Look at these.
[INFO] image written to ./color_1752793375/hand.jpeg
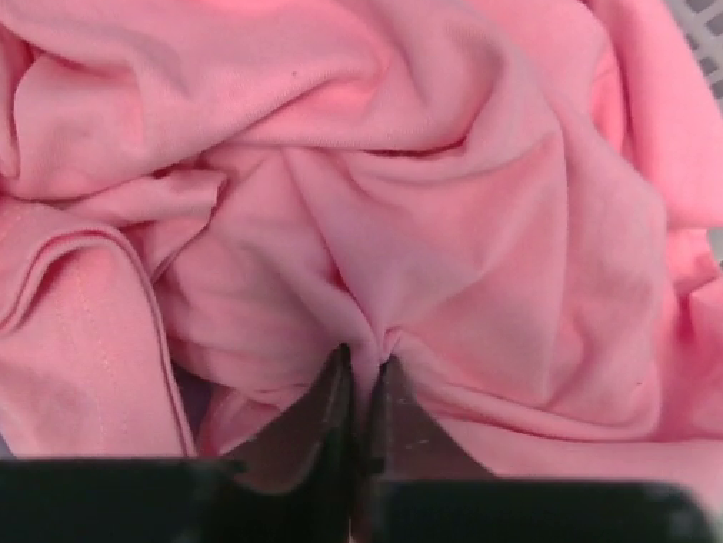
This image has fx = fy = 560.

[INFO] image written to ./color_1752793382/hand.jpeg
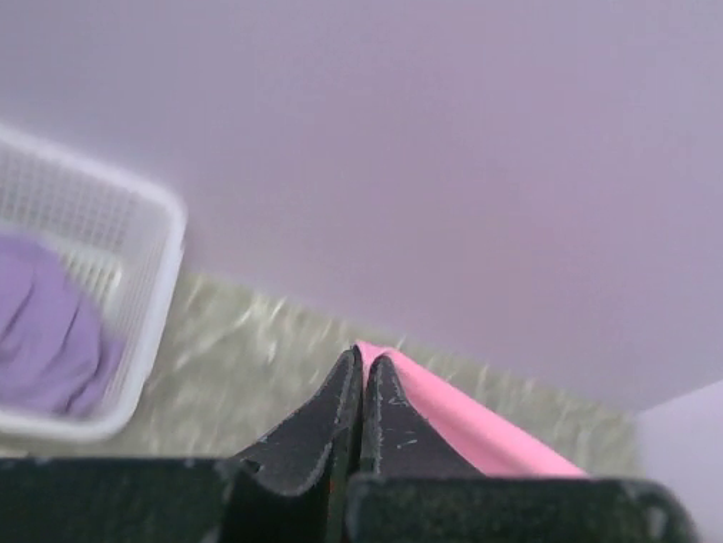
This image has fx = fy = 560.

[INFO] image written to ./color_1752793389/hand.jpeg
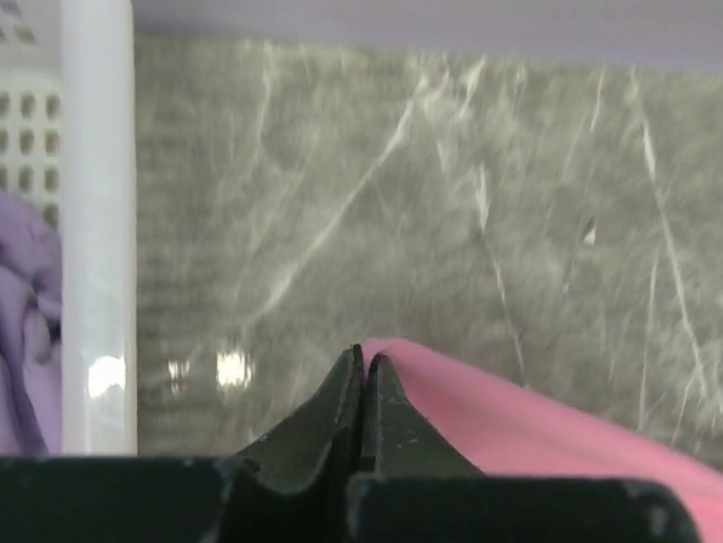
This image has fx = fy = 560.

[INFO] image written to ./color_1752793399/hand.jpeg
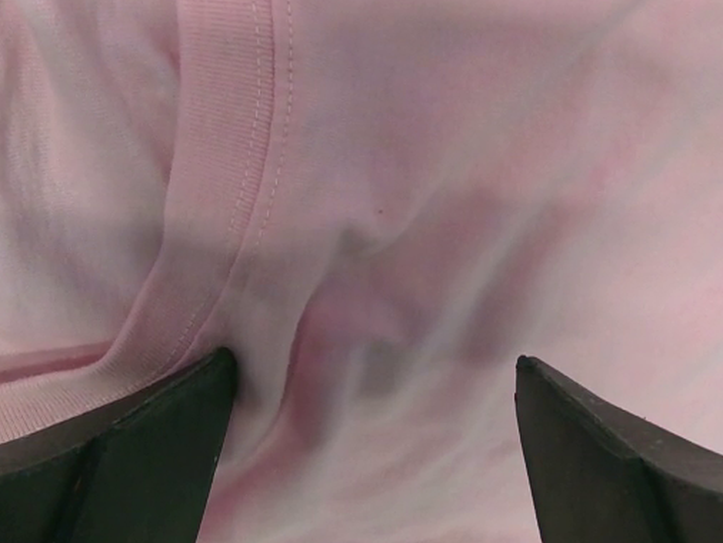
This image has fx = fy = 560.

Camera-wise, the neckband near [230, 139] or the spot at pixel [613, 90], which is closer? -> The neckband near [230, 139]
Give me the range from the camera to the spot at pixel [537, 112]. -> Approx. 14.8 cm
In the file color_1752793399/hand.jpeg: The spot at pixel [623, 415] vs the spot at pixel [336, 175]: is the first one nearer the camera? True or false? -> True
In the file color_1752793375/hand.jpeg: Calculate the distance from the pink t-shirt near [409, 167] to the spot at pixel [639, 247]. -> Approx. 7.1 cm
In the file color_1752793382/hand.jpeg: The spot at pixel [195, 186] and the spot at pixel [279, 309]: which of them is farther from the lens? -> The spot at pixel [279, 309]
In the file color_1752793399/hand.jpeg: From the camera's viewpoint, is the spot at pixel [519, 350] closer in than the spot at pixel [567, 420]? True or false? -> False
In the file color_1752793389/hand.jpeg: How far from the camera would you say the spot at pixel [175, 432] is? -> Approx. 23.9 cm
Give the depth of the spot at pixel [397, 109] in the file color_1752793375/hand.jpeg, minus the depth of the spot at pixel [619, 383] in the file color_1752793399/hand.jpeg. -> -6.8 cm
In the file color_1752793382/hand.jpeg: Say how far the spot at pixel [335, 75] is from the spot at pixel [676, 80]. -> Approx. 28.6 cm
